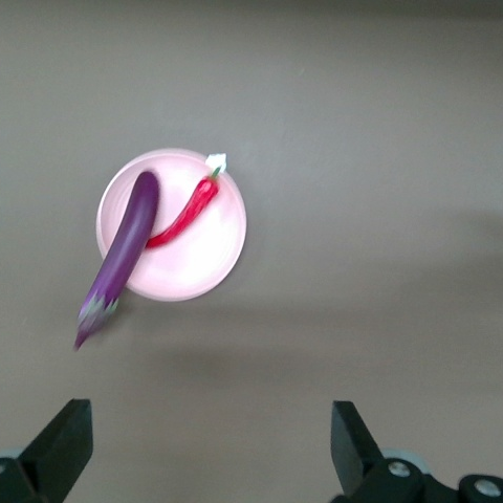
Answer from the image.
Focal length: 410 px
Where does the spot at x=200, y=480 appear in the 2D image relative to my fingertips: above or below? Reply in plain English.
In the 2D image, the spot at x=200, y=480 is below the fingertips.

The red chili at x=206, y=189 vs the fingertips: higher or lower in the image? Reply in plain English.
The red chili at x=206, y=189 is higher in the image.

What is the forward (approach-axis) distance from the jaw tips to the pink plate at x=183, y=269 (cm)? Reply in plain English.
Counting only the direction the gripper points, the pink plate at x=183, y=269 is ahead of the jaw tips by 40.3 cm.

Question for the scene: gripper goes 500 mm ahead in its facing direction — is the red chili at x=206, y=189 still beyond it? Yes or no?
no

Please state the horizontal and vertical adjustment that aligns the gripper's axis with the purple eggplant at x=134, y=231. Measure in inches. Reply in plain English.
The in-plane displacement from the gripper axis to the purple eggplant at x=134, y=231 amounts to 4.8 in left and 2.5 in up.

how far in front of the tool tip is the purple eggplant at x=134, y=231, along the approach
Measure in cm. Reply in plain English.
Ignoring sideways offset, the purple eggplant at x=134, y=231 is ahead of the fingertips along the approach axis by 35.5 cm.

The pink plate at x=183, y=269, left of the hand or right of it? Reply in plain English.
In the photo, the pink plate at x=183, y=269 is found to the left of the gripper.

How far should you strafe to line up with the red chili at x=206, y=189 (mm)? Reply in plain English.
The horizontal offset in the image from the tool tip to the red chili at x=206, y=189 is 32 mm left.

